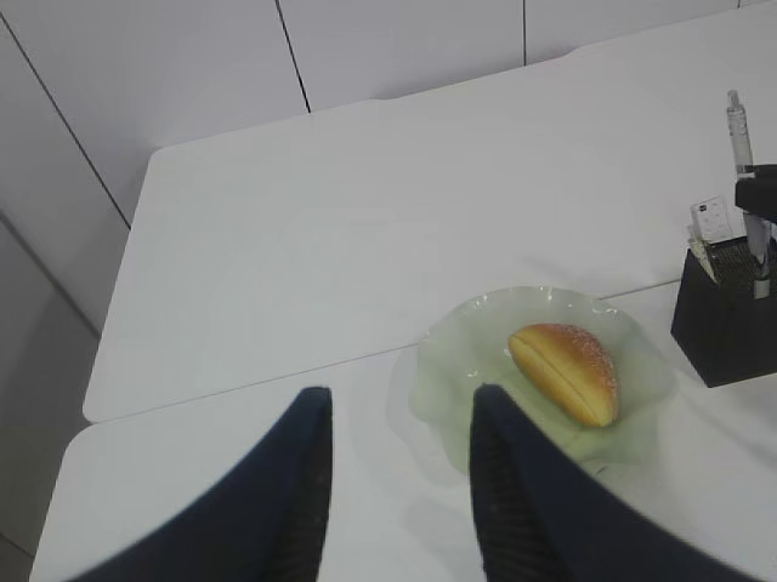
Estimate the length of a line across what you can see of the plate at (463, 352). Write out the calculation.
Actual size ≈ 21.7 cm
Edges: (415, 379), (675, 379)
Size in the image = 675 - 415 = 260 px
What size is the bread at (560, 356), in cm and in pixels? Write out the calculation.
Actual size ≈ 10.2 cm
Edges: (530, 326), (616, 412)
Size in the image = √((616 - 530)² + (412 - 326)²) = 122 px
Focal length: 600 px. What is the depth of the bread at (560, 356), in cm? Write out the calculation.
Depth = focal length · actual size / size in the image = 600 · 10.2 / 122 = 50.2 cm
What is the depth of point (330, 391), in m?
0.60
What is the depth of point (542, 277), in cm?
67.6
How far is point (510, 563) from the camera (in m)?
0.09
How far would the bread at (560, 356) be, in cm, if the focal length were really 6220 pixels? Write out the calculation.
Depth = focal length · actual size / size in the image = 6220 · 10.2 / 122 = 520.0 cm
